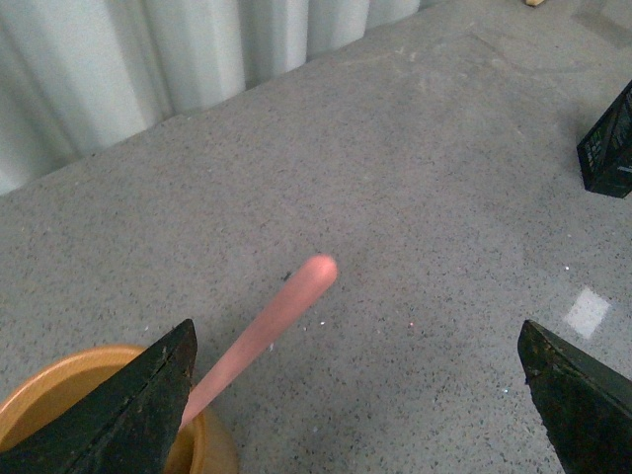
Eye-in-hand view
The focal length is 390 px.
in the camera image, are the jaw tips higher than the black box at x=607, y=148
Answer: No.
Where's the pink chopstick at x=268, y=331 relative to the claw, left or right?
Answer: Left, as far as I can tell.
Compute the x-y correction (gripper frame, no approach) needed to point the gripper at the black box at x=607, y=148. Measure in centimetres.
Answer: Shift 29.2 centimetres right and 4.8 centimetres down.
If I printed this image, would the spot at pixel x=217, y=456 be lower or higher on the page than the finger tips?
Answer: The spot at pixel x=217, y=456 is lower in the image.
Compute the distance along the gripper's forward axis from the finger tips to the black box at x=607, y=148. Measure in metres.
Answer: I'd say 0.322 metres.
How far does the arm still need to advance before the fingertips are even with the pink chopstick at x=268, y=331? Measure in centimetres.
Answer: 0.8 centimetres.
